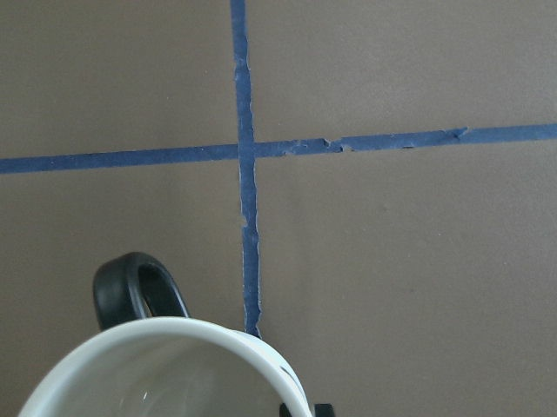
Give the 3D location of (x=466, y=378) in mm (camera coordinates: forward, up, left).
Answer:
(218, -91, -102)

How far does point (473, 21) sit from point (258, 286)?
0.723ft

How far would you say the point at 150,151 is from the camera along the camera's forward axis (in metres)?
0.249

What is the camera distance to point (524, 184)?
239mm

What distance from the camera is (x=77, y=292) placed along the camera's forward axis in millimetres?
232

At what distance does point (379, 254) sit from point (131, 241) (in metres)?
0.144

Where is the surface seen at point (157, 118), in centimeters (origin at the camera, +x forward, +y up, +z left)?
(25.4, 5.8, 7.6)

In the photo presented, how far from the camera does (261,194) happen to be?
0.242 metres

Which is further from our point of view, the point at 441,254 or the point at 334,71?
the point at 334,71

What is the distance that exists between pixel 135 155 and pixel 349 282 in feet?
0.492

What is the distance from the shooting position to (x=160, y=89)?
258mm

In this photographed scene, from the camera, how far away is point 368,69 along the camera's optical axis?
25.8 centimetres

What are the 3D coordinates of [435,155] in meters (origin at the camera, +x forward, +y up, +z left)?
(0.244, 0.033, -0.095)

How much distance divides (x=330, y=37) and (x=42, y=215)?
212 millimetres

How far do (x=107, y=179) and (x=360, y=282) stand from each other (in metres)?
0.163

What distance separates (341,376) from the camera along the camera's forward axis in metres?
0.219

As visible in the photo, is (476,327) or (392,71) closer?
(476,327)

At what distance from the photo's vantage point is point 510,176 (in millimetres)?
240

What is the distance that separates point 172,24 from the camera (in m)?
0.269

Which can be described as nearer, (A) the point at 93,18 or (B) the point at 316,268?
(B) the point at 316,268

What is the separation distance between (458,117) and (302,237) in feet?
0.401
